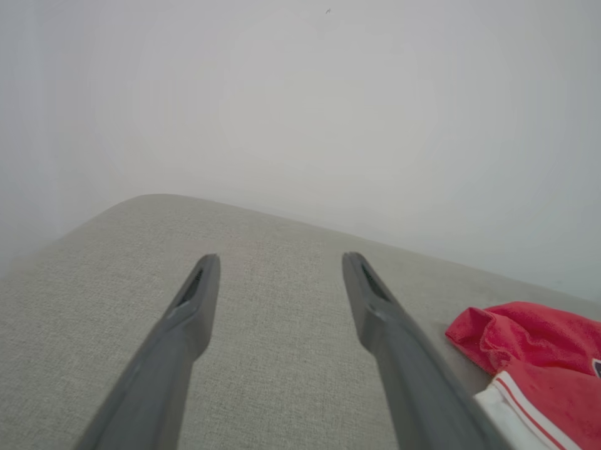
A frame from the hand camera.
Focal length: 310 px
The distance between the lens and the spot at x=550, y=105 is 56 cm.
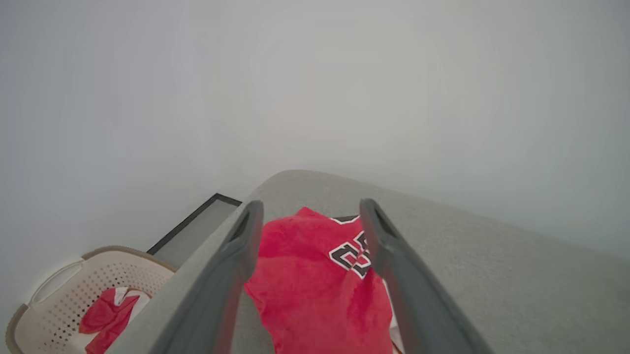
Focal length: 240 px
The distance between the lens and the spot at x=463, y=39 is 41 cm.
